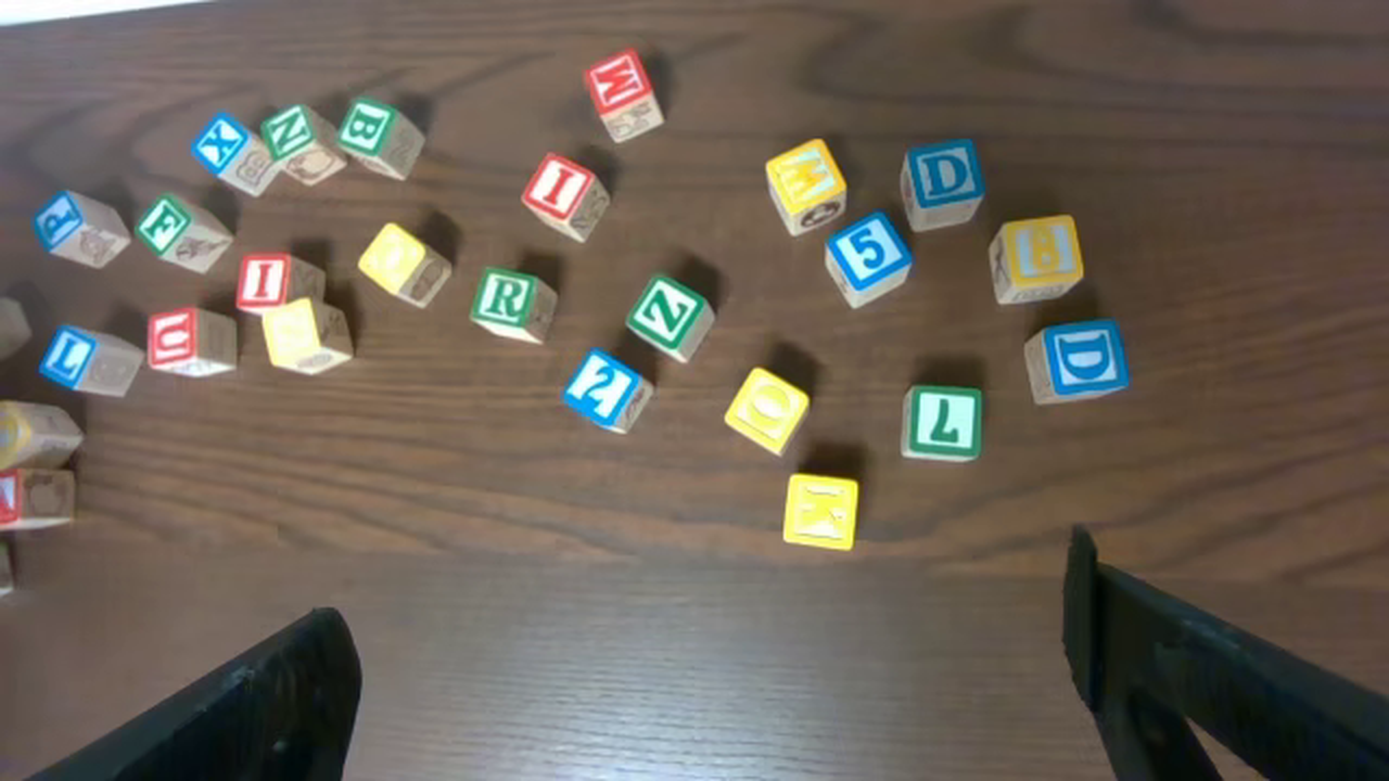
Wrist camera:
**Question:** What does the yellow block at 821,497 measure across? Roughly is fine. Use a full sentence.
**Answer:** The yellow block at 821,497 measures 0.03 metres across.

